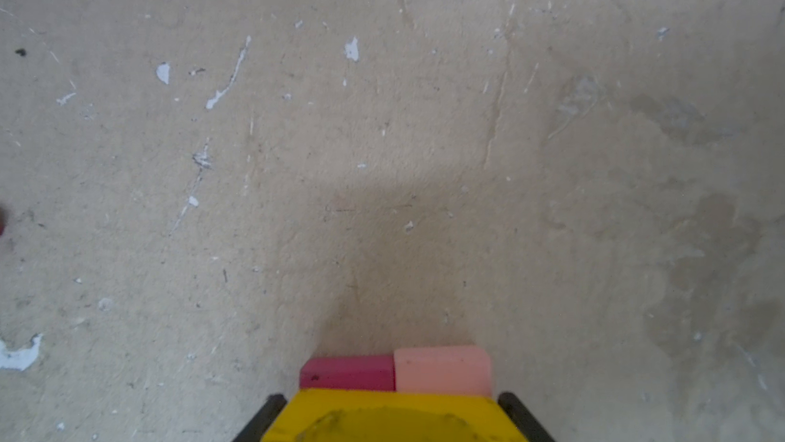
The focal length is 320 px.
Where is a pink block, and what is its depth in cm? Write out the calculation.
Location: (433, 369)
Endpoints: (395, 371), (491, 371)
Size in the image = 491 − 395 = 96 px
True size ≈ 2.9 cm
Depth = focal length × true size ÷ size in the image = 320 × 2.9 ÷ 96 = 9.7 cm
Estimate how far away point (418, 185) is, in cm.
11.8
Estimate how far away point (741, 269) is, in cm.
11.5
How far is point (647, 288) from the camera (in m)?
0.115
